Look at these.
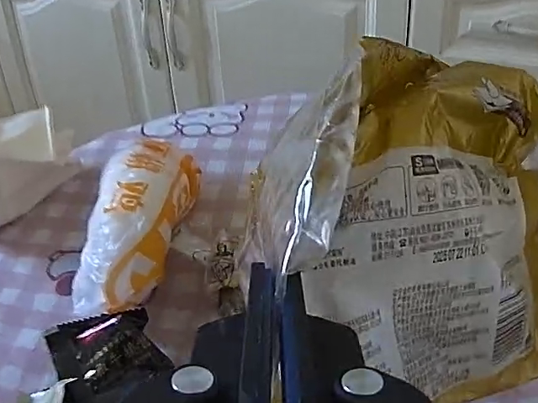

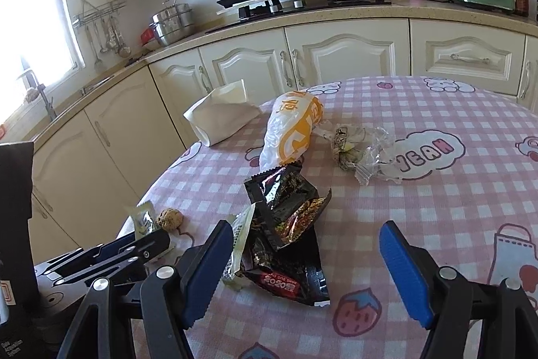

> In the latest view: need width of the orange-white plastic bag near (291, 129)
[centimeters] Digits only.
4.0
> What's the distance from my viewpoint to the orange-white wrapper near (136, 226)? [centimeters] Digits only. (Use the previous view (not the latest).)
22.5
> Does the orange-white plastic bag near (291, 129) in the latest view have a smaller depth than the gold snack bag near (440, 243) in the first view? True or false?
False
